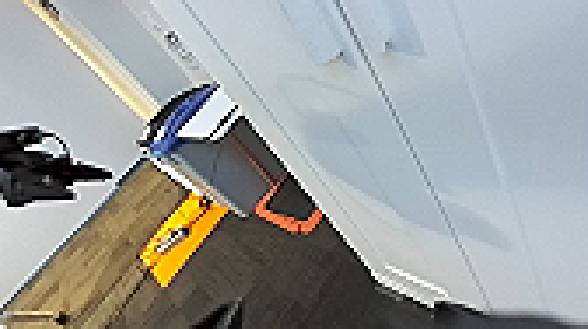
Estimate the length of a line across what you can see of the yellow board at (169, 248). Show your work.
Physical span ≈ 49.7 cm
Endpoints: (151, 271), (202, 209)
Span in the image = √((202 - 151)² + (271 - 209)²) = 80 px
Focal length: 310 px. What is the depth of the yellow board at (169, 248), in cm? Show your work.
Depth = focal length × physical span / span in the image = 310 × 49.7 / 80 = 192.6 cm
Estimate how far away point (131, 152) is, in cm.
205.5
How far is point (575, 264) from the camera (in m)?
0.403
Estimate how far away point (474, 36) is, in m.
0.259
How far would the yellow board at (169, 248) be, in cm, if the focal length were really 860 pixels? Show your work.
Depth = focal length × physical span / span in the image = 860 × 49.7 / 80 = 534.3 cm
